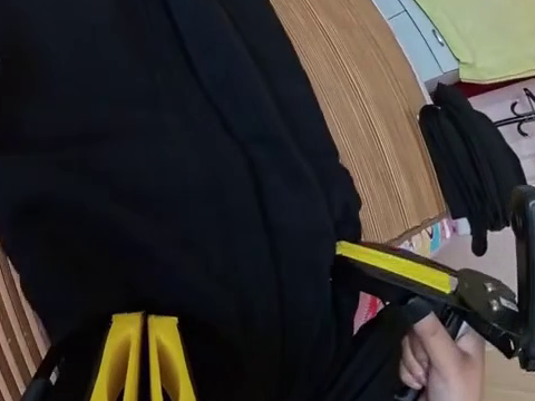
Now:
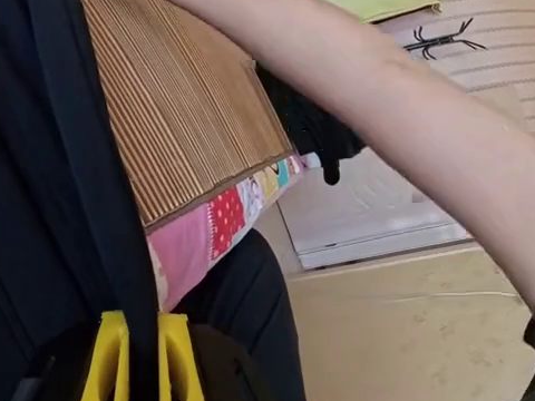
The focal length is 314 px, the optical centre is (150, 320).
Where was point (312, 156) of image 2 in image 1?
[463, 221]
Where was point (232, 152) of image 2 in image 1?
[396, 210]
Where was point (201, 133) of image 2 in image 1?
[373, 188]
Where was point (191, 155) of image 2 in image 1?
[363, 211]
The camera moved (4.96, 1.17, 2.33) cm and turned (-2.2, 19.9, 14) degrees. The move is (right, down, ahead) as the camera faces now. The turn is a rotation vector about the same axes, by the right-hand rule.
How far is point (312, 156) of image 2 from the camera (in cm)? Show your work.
In image 1: (463, 221)
Lens distortion: too large to triangulate
Depth ≈ 77.1 cm
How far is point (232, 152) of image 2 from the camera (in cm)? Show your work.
In image 1: (396, 210)
Lens distortion: too large to triangulate
Depth ≈ 46.2 cm
